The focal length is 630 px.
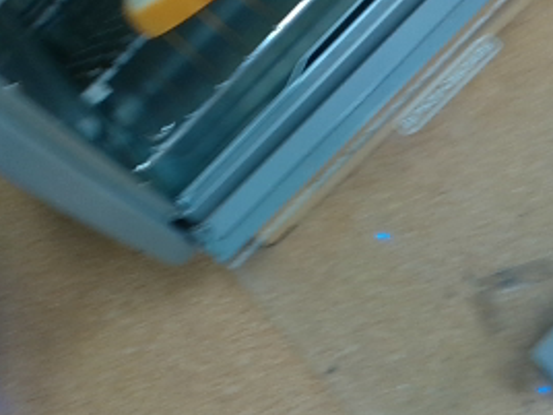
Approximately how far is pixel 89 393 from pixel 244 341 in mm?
110

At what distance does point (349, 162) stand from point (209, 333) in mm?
136

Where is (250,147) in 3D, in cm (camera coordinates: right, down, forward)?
(-1.3, -3.1, 32.1)

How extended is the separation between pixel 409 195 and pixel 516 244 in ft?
0.212

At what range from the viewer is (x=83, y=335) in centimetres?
42.3

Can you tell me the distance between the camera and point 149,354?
1.314ft

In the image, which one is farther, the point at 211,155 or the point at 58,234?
the point at 58,234

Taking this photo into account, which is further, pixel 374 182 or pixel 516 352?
pixel 374 182

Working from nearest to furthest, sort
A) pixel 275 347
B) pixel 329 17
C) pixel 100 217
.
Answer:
pixel 100 217 → pixel 329 17 → pixel 275 347

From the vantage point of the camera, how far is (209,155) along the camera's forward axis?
0.339m

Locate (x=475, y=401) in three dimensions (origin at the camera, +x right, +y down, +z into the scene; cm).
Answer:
(10.1, 9.8, 32.4)

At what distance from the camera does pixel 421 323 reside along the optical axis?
0.345m

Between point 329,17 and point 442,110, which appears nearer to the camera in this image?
point 329,17

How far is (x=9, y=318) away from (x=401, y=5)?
33.7 centimetres

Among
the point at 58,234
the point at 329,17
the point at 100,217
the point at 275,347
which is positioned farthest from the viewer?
the point at 58,234

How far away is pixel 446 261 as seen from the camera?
0.351 m

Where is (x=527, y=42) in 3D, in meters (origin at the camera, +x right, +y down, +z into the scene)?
(0.148, -0.098, 0.375)

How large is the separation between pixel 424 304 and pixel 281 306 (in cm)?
8.3

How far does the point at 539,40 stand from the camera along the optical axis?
1.221ft

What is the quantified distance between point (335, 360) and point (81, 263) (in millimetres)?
196

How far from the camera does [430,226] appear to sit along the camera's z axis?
0.361 m

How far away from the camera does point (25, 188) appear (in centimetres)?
24.7

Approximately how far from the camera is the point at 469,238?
351mm
